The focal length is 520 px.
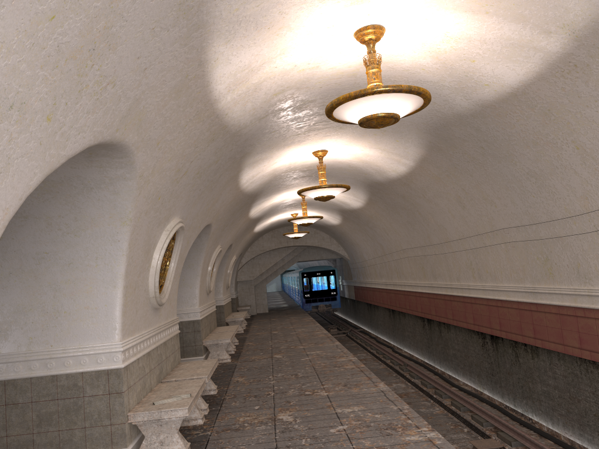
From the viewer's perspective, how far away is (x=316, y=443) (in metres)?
5.33

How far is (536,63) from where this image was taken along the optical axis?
505 cm

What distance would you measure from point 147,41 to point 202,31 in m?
0.57

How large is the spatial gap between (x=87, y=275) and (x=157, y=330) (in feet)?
6.31

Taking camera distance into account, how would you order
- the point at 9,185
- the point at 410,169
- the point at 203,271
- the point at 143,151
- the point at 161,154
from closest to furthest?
1. the point at 9,185
2. the point at 143,151
3. the point at 161,154
4. the point at 410,169
5. the point at 203,271

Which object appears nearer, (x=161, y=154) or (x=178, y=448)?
(x=161, y=154)

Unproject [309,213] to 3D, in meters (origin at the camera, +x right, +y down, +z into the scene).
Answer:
(0.38, -0.41, 19.43)

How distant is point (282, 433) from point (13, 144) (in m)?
4.36

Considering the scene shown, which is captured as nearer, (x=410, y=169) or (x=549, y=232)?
(x=549, y=232)

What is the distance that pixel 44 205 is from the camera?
4773mm

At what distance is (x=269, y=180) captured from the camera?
11.2 meters

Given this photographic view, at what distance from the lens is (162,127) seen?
449 cm

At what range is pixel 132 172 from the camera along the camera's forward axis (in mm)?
4553

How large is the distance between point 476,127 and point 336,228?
14.3m

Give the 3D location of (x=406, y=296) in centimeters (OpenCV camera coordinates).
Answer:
(319, 213, 1543)

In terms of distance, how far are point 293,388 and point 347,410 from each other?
1.70m

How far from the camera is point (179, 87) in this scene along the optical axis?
4.18 meters

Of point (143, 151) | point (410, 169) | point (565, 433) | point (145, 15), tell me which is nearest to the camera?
point (145, 15)

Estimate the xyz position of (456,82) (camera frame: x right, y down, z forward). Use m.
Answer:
(1.82, -1.65, 6.01)

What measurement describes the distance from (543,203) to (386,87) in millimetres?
3696

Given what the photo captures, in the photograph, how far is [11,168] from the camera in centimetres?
266

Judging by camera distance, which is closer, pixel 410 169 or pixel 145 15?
pixel 145 15

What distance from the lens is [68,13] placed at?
8.06ft
